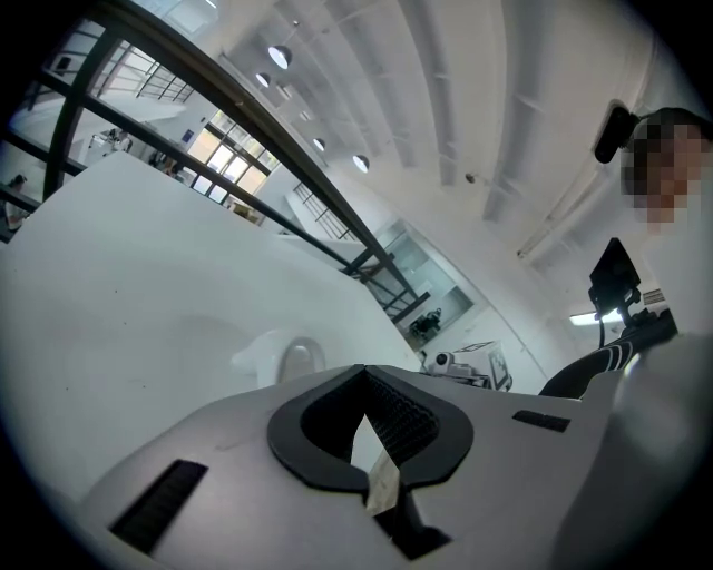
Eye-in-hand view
how far away is the surface at <359, 146> from the camera in this shot
[m]
approx. 5.51 m
Report the depth value at the surface at <474, 331>. [m]
approx. 3.46 m
I need to know which of the surface at <400, 208> and the surface at <460, 238> is farther from the camera.
the surface at <400, 208>
How distant is the surface at <448, 224> from the surface at <231, 149>? [m]
approx. 8.37 m
How far into the scene is the surface at <231, 149>, counting from the camera? [m]
approx. 4.59 m
What's the distance from my viewpoint to the surface at <441, 229>? [m]
approx. 4.30 m
Tell me if the surface at <448, 224> is nearer to the camera than 3.2 m. True or false?
false
what's the real distance the surface at <441, 229> to the surface at <400, 208>
[m]
approx. 1.45 m
